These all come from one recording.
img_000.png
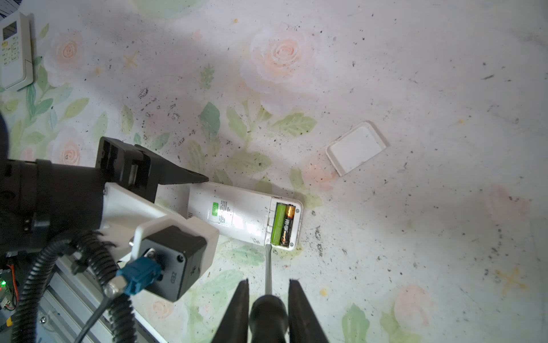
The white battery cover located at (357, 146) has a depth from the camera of 216 millimetres.
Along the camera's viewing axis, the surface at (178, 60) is 279 millimetres out.
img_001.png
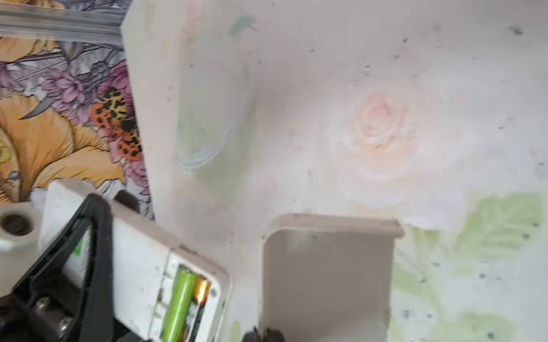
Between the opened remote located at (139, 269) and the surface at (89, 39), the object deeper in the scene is the surface at (89, 39).
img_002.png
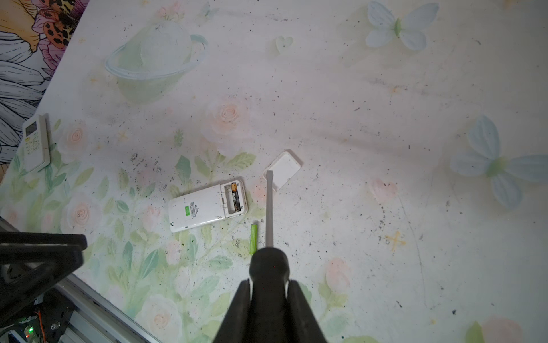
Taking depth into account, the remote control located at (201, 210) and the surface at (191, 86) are 239 millimetres apart.
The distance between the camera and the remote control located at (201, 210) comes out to 315 millimetres.
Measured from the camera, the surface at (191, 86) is 386 millimetres away.
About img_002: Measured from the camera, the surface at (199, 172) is 348 millimetres away.
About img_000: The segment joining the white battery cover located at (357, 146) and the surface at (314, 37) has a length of 141 millimetres.
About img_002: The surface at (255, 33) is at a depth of 373 millimetres.
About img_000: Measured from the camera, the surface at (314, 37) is 240 millimetres away.
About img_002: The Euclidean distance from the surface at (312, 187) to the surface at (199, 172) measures 201 millimetres.
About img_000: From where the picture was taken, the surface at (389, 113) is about 214 millimetres away.
